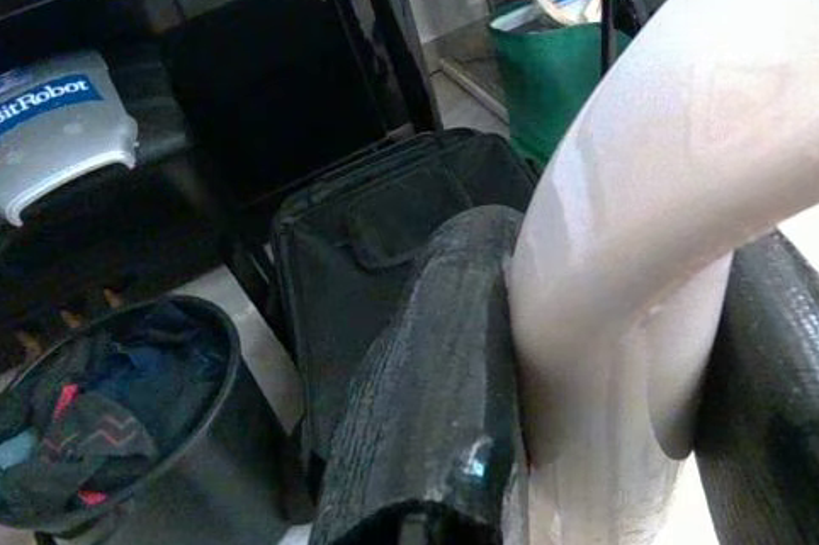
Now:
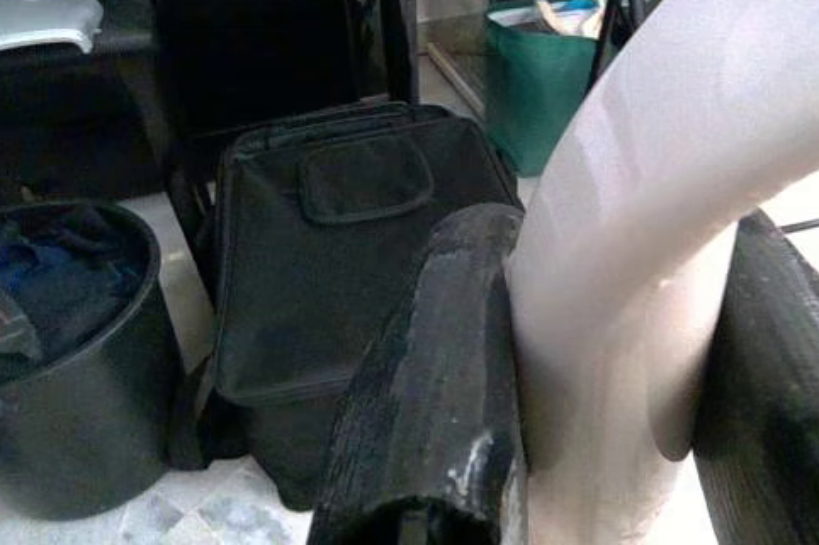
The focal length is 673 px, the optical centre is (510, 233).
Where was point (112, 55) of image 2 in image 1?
[154, 162]
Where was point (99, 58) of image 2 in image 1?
[143, 167]
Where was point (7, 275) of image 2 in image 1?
[112, 384]
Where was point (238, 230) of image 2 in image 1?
[302, 292]
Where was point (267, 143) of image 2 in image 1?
[310, 201]
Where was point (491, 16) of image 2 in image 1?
[494, 23]
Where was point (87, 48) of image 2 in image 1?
[132, 163]
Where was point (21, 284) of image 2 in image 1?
[124, 389]
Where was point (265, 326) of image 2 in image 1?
[347, 381]
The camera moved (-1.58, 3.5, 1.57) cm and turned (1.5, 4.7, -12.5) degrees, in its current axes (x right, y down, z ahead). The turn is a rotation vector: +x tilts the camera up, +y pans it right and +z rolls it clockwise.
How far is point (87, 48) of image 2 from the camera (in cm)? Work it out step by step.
Same point in image 1: (132, 163)
Lens distortion: small
Without the rotation = (132, 163) rotated by (-1.5, -4.7, 12.5) degrees = (82, 88)
Parallax in y = 88 - 48 = 40 px
Pixels from centre = 88 - 233 = -145 px
Depth = (focal length * move down - pixels from centre * move ahead) / parallax = (673 * 3.5 - (-145) * 1.57) / 40 = (2355.5 - (-227.65)) / 40 = 2583.15 / 40 = 64.6 cm
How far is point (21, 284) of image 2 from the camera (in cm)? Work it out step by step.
Same point in image 1: (124, 389)
Lens distortion: small
Without the rotation = (124, 389) rotated by (-1.5, -4.7, 12.5) degrees = (16, 318)
Parallax in y = 318 - 284 = 34 px
Pixels from centre = 318 - 233 = 85 px
Depth = (focal length * move down - pixels from centre * move ahead) / parallax = (673 * 3.5 - 85 * 1.57) / 34 = (2355.5 - 133.45) / 34 = 2222.05 / 34 = 65.4 cm
